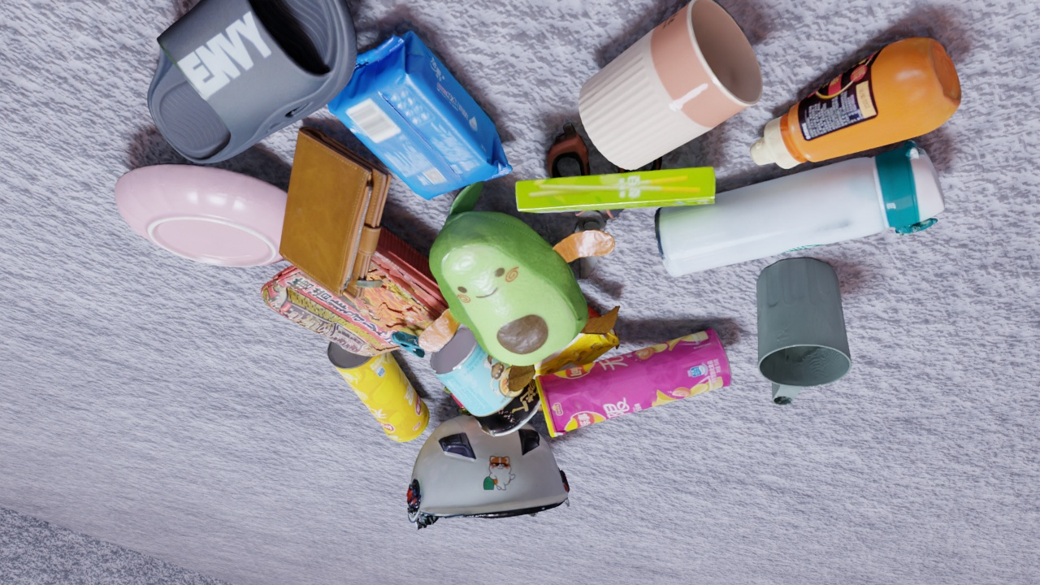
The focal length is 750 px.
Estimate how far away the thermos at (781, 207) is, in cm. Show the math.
Edges: (660, 255), (939, 180)
Real span across the line of sight ≈ 24.7 cm
Apparent span = sqrt((939 - 660)^2 + (255 - 180)^2) = 289 px
Depth = focal length * real span / apparent span = 750 * 24.7 / 289 = 64.1 cm
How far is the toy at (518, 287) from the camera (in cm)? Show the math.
Edges: (429, 253), (614, 326)
Real span across the line of sight ≈ 19.7 cm
Apparent span = sqrt((614 - 429)^2 + (326 - 253)^2) = 199 px
Depth = focal length * real span / apparent span = 750 * 19.7 / 199 = 74.2 cm
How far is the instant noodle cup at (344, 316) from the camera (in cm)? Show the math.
Edges: (282, 315), (425, 257)
Real span across the line of sight ≈ 16.8 cm
Apparent span = sqrt((425 - 282)^2 + (315 - 257)^2) = 154 px
Depth = focal length * real span / apparent span = 750 * 16.8 / 154 = 81.8 cm
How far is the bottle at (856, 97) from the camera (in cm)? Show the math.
Edges: (750, 149), (959, 80)
Real span across the line of sight ≈ 16.4 cm
Apparent span = sqrt((959 - 750)^2 + (149 - 80)^2) = 220 px
Depth = focal length * real span / apparent span = 750 * 16.4 / 220 = 55.9 cm
